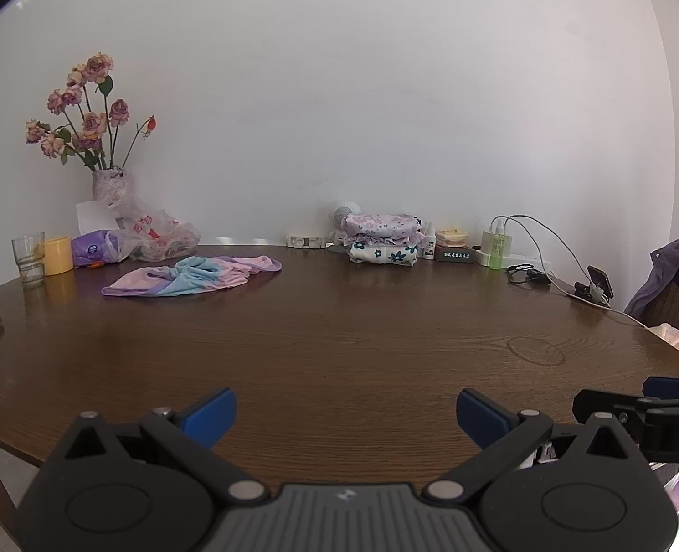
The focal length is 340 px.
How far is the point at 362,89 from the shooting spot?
2.690 feet

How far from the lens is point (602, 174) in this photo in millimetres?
837

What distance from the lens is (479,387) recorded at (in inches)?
11.00

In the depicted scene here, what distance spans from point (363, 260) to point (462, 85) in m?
0.59

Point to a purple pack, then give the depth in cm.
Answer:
(91, 248), 63.7 cm

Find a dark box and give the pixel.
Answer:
(454, 255)

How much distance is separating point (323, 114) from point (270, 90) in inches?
6.57

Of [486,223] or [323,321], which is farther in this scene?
[486,223]

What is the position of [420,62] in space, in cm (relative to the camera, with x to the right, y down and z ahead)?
(21.8, -60.2, 79.0)

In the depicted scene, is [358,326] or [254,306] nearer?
[358,326]

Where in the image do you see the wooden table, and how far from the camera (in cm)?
(347, 345), 35.5 cm

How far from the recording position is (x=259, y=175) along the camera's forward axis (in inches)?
34.89

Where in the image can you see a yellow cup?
[58, 255]

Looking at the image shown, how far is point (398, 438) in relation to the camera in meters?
0.22

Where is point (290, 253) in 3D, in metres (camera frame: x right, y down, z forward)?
(-0.119, -0.056, 0.821)

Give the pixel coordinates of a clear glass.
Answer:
(28,259)

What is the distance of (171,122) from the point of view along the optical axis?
839mm

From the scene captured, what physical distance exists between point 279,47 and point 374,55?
0.26 meters

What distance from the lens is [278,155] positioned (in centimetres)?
87.2

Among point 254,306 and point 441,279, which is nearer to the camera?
point 254,306

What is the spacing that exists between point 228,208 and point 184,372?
70.8cm

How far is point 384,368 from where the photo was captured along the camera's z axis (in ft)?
1.02

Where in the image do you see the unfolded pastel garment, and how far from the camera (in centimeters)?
(192, 276), 50.3 centimeters
